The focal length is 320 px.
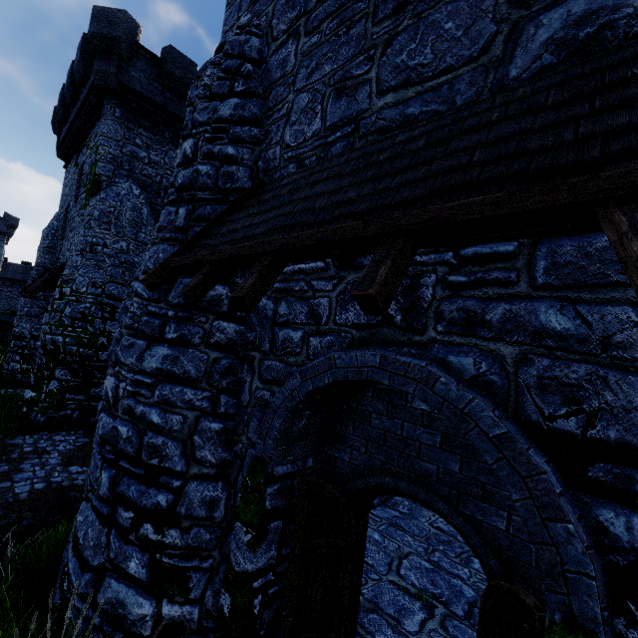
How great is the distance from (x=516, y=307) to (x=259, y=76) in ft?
17.9

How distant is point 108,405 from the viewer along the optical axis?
5.07 meters

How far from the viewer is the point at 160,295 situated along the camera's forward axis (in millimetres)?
4992

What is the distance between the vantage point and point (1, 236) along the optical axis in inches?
1874

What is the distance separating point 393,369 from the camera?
290cm

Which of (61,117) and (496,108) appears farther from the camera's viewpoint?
(61,117)

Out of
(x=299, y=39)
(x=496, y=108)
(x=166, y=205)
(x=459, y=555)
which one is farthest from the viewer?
(x=459, y=555)

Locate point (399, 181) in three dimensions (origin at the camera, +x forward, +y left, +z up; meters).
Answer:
(2.37, -0.60, 1.02)

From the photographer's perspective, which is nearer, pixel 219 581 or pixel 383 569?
pixel 219 581

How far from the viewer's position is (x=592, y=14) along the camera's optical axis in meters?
2.28

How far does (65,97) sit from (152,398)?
21.3m

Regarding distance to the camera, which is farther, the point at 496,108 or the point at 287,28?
the point at 287,28

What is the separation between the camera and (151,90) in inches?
574

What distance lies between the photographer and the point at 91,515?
4.62 m

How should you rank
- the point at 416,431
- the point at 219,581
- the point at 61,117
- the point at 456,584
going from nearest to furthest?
the point at 416,431, the point at 219,581, the point at 456,584, the point at 61,117

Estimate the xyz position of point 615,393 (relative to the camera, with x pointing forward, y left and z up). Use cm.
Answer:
(196, -182, -46)

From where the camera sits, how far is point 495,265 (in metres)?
2.50

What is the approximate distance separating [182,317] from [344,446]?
9.80 ft

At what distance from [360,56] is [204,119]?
2.87 m

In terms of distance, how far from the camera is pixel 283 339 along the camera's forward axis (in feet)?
13.4

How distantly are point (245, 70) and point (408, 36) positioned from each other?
3.13m

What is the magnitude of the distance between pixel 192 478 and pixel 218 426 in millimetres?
769

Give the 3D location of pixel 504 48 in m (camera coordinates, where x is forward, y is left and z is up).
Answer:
(2.67, -1.55, 2.26)
